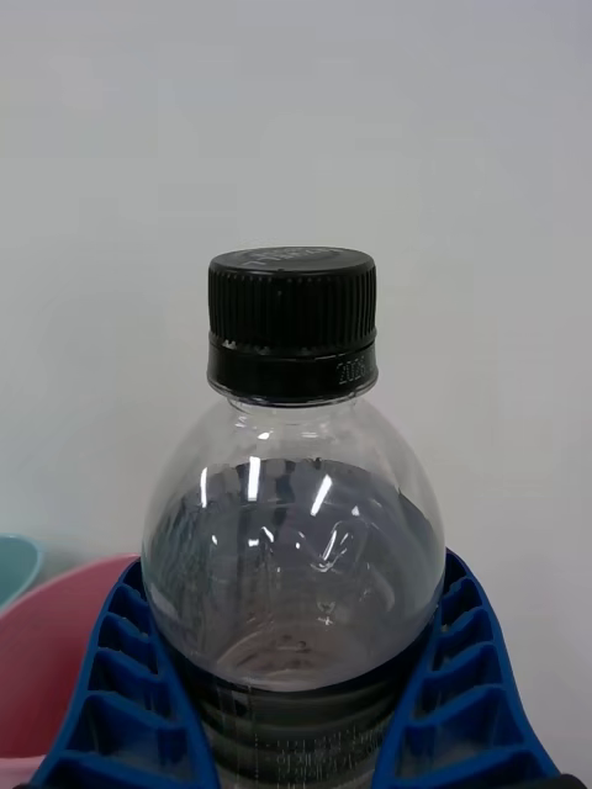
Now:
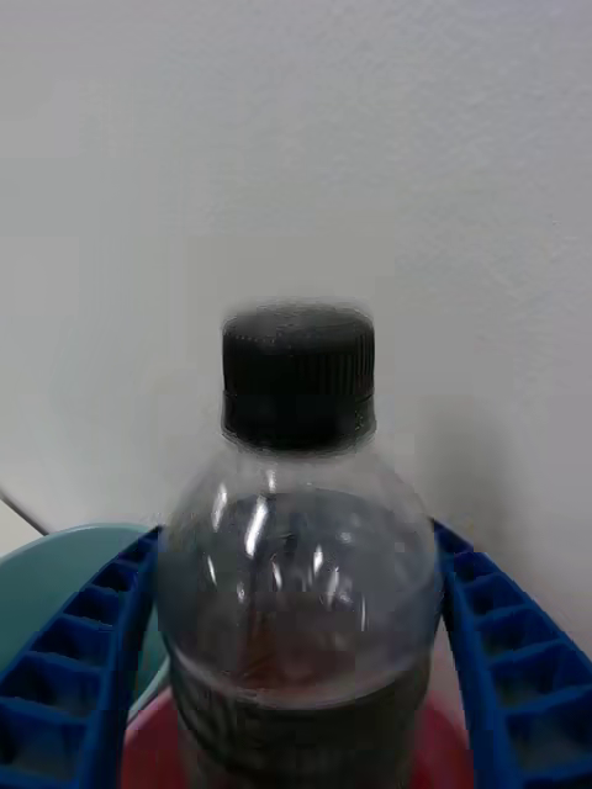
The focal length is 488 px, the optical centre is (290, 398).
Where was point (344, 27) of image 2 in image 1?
[119, 234]
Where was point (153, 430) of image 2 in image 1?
[23, 461]
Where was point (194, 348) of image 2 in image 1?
[53, 390]
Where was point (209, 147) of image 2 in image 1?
[61, 279]
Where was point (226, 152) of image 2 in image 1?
[70, 281]
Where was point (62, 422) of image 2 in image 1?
out of view
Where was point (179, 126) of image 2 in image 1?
[46, 270]
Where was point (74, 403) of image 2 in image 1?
out of view
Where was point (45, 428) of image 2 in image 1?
out of view
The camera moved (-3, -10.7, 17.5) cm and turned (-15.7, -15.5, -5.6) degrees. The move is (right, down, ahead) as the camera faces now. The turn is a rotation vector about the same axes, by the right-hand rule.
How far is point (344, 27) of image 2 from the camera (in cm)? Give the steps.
In image 1: (119, 234)
Lens distortion: too large to triangulate
Depth ≈ 13.1 cm
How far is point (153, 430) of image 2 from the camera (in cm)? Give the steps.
In image 1: (23, 461)
Lens distortion: small
With the camera's turn undone = (23, 461) rotated by (15.7, 15.5, 5.6) degrees = (177, 308)
Shift in y = 308 − 430 = -122 px
Pixels from centre = 308 − 398 = -90 px
Depth = (focal length × move down − pixels from centre × move ahead) / shift = (488 × (-10.7) − (-90) × 17.5) / (-122) = (-5221.6 − (-1575)) / (-122) = -3646.6 / (-122) = 29.9 cm
